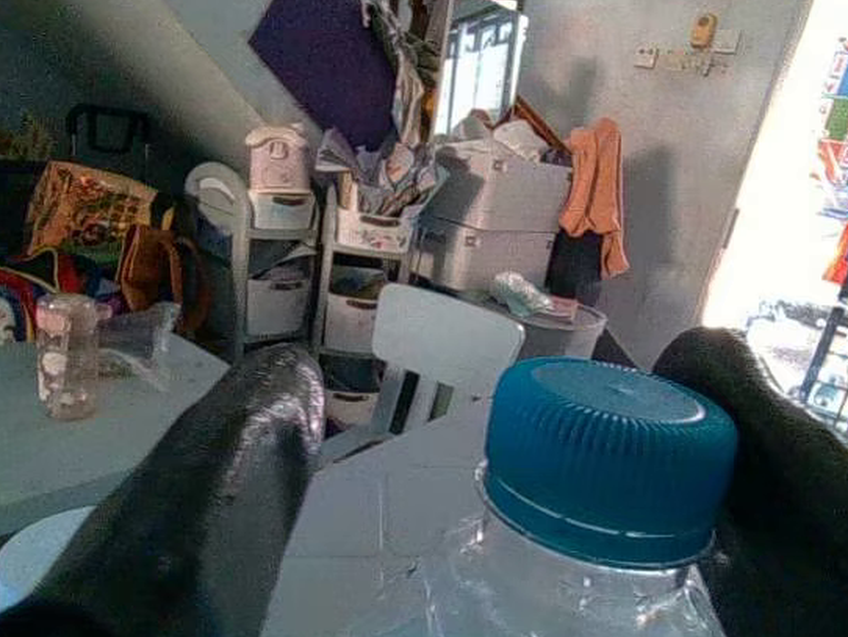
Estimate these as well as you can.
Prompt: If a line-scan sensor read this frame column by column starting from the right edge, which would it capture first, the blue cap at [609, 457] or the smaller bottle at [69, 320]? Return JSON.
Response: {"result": "the blue cap"}

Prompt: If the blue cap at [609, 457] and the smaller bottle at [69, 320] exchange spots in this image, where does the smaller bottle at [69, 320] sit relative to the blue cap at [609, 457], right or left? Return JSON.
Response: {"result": "right"}

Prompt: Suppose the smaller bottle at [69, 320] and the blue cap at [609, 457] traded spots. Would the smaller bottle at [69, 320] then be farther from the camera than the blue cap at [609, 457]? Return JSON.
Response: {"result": "no"}

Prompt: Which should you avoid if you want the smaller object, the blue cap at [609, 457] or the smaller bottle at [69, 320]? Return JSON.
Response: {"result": "the smaller bottle"}

